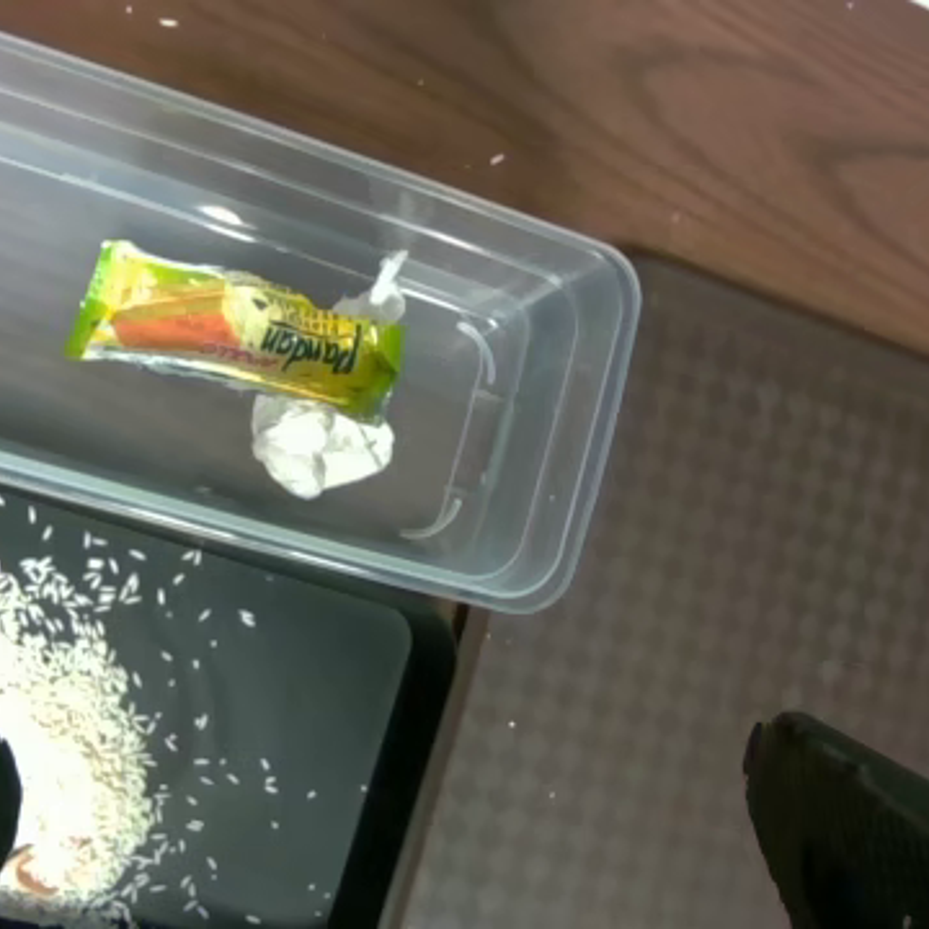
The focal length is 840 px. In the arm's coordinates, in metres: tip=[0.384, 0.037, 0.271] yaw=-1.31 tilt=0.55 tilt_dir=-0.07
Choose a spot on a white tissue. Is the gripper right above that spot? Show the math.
White tissue: at (321, 450)
Where the gripper would land: (244, 581)
Offset right in the picture ≈ 0.028 m
Offset up in the picture ≈ 0.056 m
Picture right, in the arm's axes = (cos(yaw), sin(yaw)) = (cos(-1.31), sin(-1.31)) = (0.258, -0.966)
Picture up, in the arm's axes = (-sin(yaw), cos(yaw)) = (0.966, 0.258)
Move = offset right × picture right + offset up × picture up = 0.028 × (0.258, -0.966) + 0.056 × (0.966, 0.258) = (0.061, -0.013) m
New position = tip + move = (0.384, 0.037) + (0.061, -0.013) = (0.445, 0.024) m
Distance to move = √(0.061² + (-0.013)²) = 0.062 m
Lined up (within 0.02 m)? 0.062 ≥ 0.02, so no
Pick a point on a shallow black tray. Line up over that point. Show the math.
Shallow black tray: at (303, 876)
Where the gripper would land: (244, 581)
Offset right in the picture ≈ 0.029 m
Offset up in the picture ≈ -0.129 m
Picture right, in the arm's axes = (cos(yaw), sin(yaw)) = (cos(-1.31), sin(-1.31)) = (0.258, -0.966)
Picture up, in the arm's axes = (-sin(yaw), cos(yaw)) = (0.966, 0.258)
Move = offset right × picture right + offset up × picture up = 0.029 × (0.258, -0.966) + (-0.129) × (0.966, 0.258) = (-0.117, -0.061) m
New position = tip + move = (0.384, 0.037) + (-0.117, -0.061) = (0.267, -0.024) m
Distance to move = √((-0.117)² + (-0.061)²) = 0.132 m
Lined up before the move (within 0.02 m)? 0.132 ≥ 0.02, so no
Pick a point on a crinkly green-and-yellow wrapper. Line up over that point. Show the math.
Crinkly green-and-yellow wrapper: at (176, 318)
Where the gripper would land: (244, 581)
Offset right in the picture ≈ -0.031 m
Offset up in the picture ≈ 0.108 m
Picture right, in the arm's axes = (cos(yaw), sin(yaw)) = (cos(-1.31), sin(-1.31)) = (0.258, -0.966)
Picture up, in the arm's axes = (-sin(yaw), cos(yaw)) = (0.966, 0.258)
Move = offset right × picture right + offset up × picture up = -0.031 × (0.258, -0.966) + 0.108 × (0.966, 0.258) = (0.096, 0.058) m
New position = tip + move = (0.384, 0.037) + (0.096, 0.058) = (0.480, 0.095) m
Distance to move = √(0.096² + 0.058²) = 0.112 m
Lined up before the move (within 0.02 m)? 0.112 ≥ 0.02, so no
